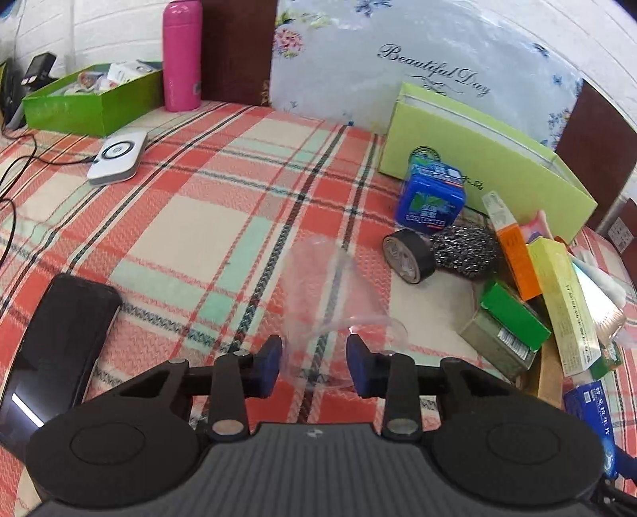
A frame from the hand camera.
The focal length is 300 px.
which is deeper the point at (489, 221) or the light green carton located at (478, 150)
The point at (489, 221).
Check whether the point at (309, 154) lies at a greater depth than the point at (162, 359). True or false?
True.
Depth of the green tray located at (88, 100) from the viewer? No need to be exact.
27 cm.
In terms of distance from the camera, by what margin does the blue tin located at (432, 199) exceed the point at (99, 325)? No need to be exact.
9 cm.
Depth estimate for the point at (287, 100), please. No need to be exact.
42 cm.
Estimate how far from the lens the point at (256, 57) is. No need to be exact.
37 cm.
